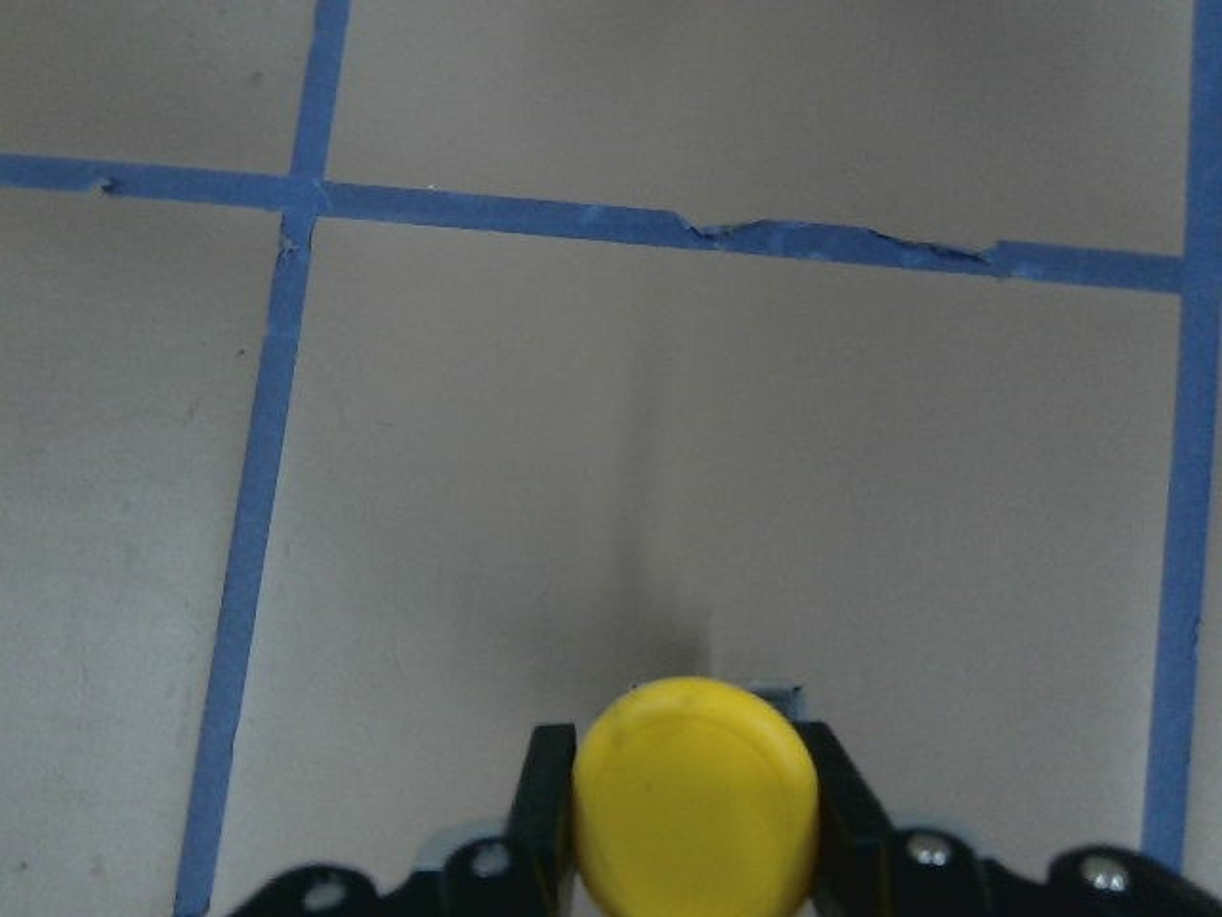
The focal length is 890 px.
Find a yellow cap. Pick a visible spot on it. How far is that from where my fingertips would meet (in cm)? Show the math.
Where the fingertips would meet: at (680, 778), depth: about 16.0 cm
Yellow cap: at (694, 778), depth: about 13.2 cm
Ahead = object depth - fingertip depth = 13.2 - 16.0 = -2.8 cm
Right of the fingertips: about 0.0 cm
Down from the fingertips: about -1.0 cm
Total distance = sqrt(ahead^2 + right^2 + down^2) = sqrt((-2.8)^2 + 0.0^2 + (-1.0)^2) = 3.0 cm
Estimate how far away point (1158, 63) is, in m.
0.23
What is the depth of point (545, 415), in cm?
23.6
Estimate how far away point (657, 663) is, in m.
0.23
